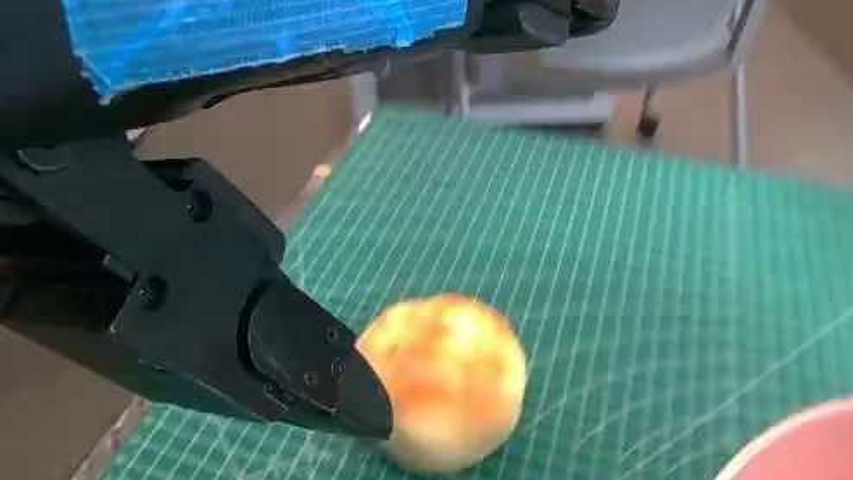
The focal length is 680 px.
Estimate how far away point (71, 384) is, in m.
1.163
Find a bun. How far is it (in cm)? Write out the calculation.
Pixel: (448, 380)
Edges: (429, 297), (469, 469)
Size in the image = sqrt((469 - 429)^2 + (469 - 297)^2) = 177 px
True size: about 7.4 cm
Distance = focal length * true size / size in the image = 680 * 7.4 / 177 = 28.4 cm
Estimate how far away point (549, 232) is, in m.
0.409
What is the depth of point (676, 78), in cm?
107.0
